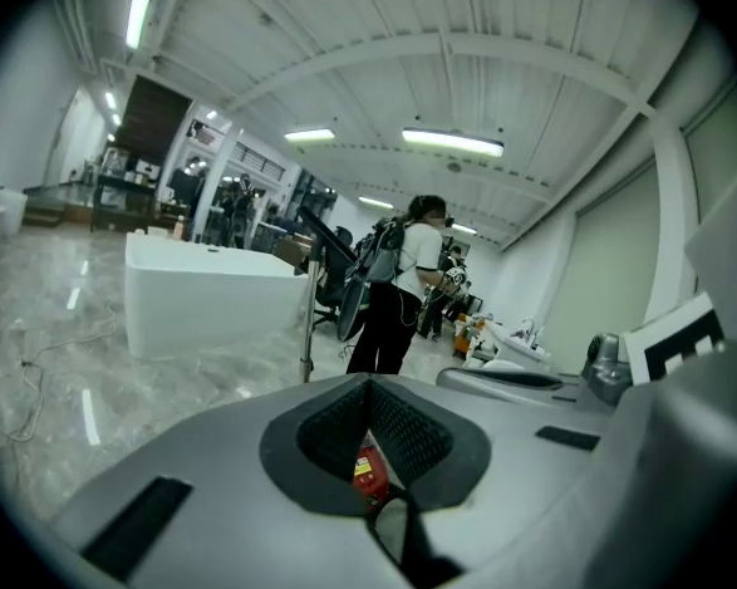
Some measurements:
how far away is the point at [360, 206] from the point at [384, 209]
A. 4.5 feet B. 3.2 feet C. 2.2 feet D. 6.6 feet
C
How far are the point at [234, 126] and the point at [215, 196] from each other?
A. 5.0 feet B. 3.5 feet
A
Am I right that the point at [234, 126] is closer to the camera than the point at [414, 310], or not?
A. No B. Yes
A
